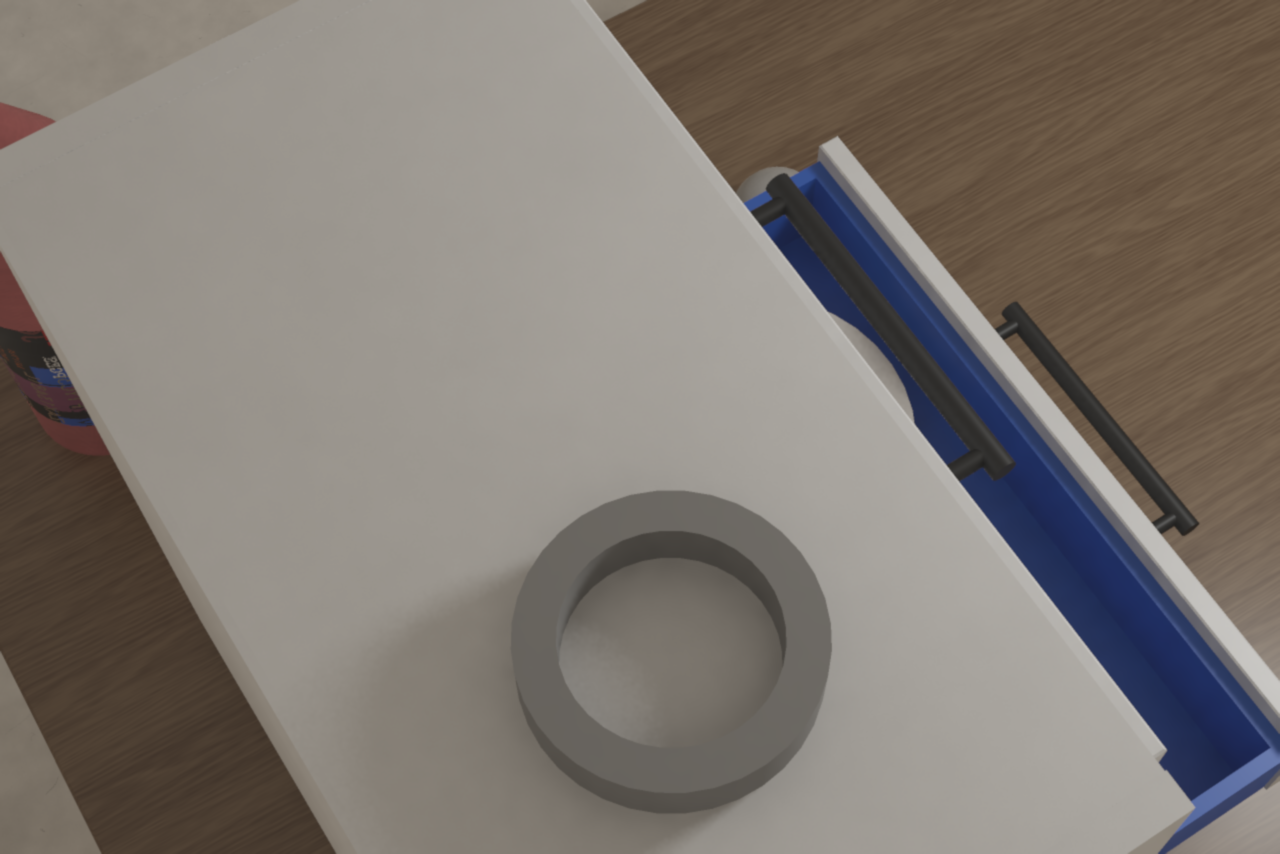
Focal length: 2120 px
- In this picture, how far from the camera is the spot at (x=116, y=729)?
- 119.1cm
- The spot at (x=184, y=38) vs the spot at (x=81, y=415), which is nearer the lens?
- The spot at (x=81, y=415)
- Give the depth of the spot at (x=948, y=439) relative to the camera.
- 114.8cm
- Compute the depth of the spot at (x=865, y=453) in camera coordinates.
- 75.3cm
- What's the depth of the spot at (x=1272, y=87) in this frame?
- 137.7cm
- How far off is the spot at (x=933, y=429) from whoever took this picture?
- 115.1cm
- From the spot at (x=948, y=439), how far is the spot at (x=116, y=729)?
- 49.1cm
